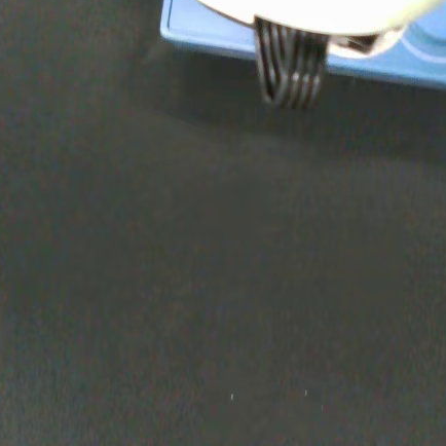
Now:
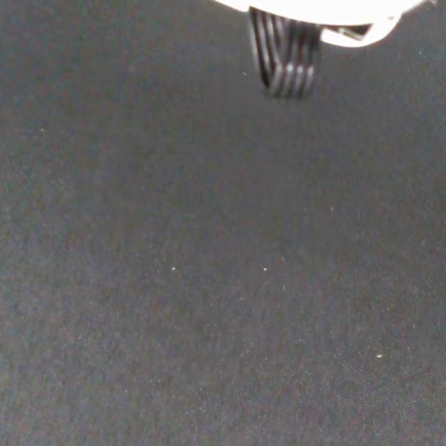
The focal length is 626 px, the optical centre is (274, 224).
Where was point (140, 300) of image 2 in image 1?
[203, 424]
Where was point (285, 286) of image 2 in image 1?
[318, 405]
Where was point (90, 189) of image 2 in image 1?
[162, 336]
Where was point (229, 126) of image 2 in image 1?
[268, 283]
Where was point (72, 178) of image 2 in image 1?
[148, 328]
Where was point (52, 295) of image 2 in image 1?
[132, 424]
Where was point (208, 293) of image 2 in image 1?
[257, 415]
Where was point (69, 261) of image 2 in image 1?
[145, 395]
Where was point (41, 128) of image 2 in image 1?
[124, 291]
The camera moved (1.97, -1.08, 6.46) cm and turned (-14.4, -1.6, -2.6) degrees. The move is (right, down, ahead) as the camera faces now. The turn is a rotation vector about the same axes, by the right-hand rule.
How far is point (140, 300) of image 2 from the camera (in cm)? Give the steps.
Match in image 1: (203, 424)
Lens distortion: small
With the camera's turn undone = (203, 424) rotated by (14.4, 1.6, 2.6) degrees = (218, 257)
Shift in x = 218 − 140 = 78 px
Pixels from centre = 218 − 274 = -56 px
Depth = (focal length × move right − pixels from centre × move ahead) / shift = (626 × 1.97 − (-56) × 6.46) / 78 = (1233.22 − (-361.76)) / 78 = 1594.98 / 78 = 20.4 cm
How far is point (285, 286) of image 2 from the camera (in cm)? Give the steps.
Match in image 1: (318, 405)
Lens distortion: small
With the camera's turn undone = (318, 405) rotated by (14.4, 1.6, 2.6) degrees = (329, 245)
Shift in x = 329 − 285 = 44 px
Pixels from centre = 329 − 274 = 55 px
Depth = (focal length × move right − pixels from centre × move ahead) / shift = (626 × 1.97 − 55 × 6.46) / 44 = (1233.22 − 355.3) / 44 = 877.92 / 44 = 20.0 cm
